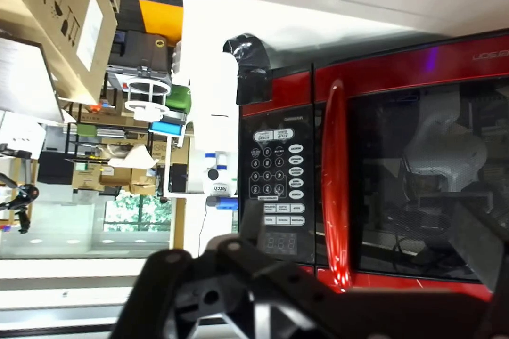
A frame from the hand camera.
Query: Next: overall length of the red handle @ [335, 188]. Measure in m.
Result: 0.208 meters
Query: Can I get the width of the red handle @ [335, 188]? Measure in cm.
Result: 2.6 centimeters
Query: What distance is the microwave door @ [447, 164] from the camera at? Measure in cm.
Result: 33.2 centimeters
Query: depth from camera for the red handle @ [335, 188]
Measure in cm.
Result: 33.7 centimeters
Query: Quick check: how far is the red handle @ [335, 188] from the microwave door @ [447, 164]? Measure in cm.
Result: 10.9 centimeters
